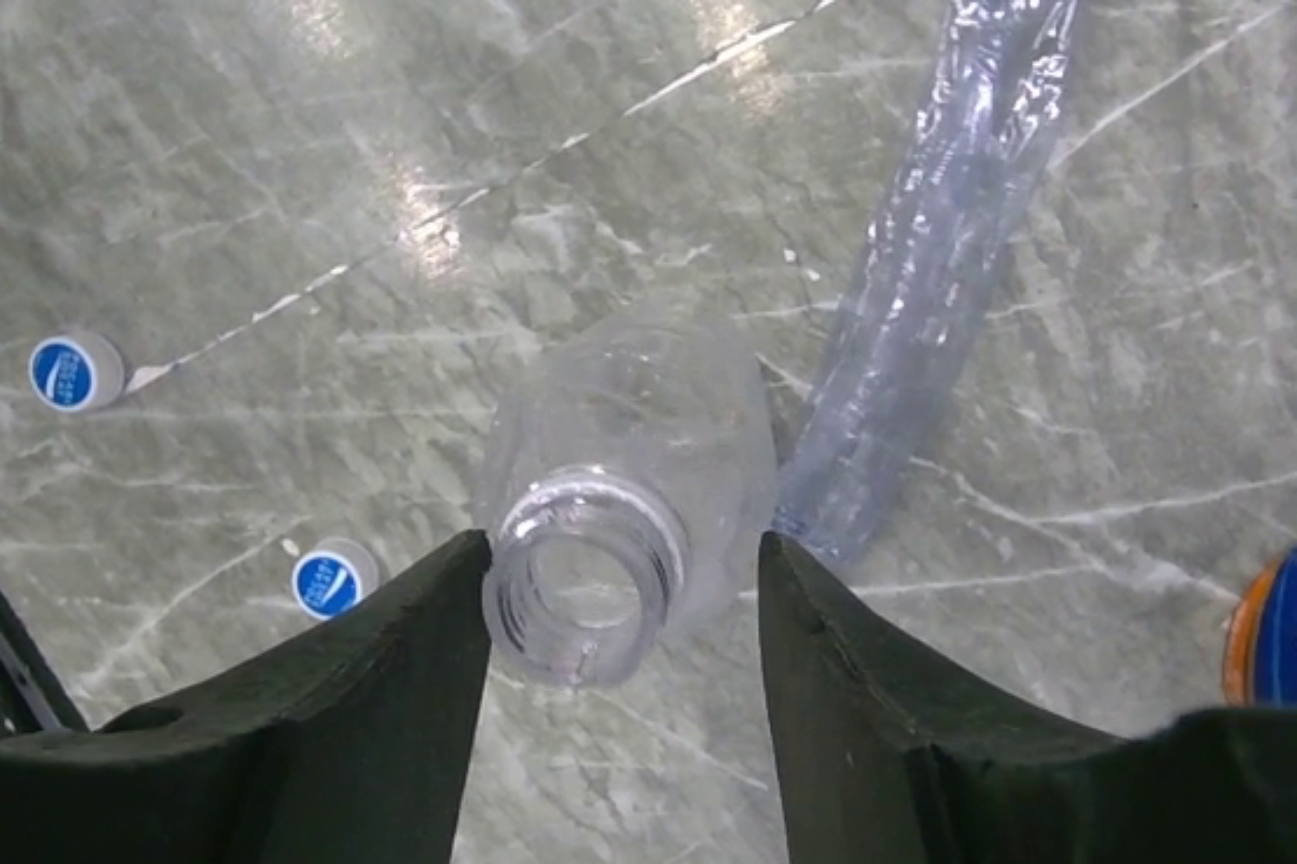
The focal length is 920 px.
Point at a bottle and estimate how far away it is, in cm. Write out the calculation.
Pixel: (909, 319)
Endpoints: (888, 193), (1008, 238)
Span in pixels = sqrt((1008 - 888)**2 + (238 - 193)**2) = 128 px
True span ~ 4.3 cm
Depth = focal length * true span / span in pixels = 920 * 4.3 / 128 = 30.9 cm
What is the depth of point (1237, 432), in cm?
31.5
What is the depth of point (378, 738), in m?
0.090
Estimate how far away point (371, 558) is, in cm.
36.6
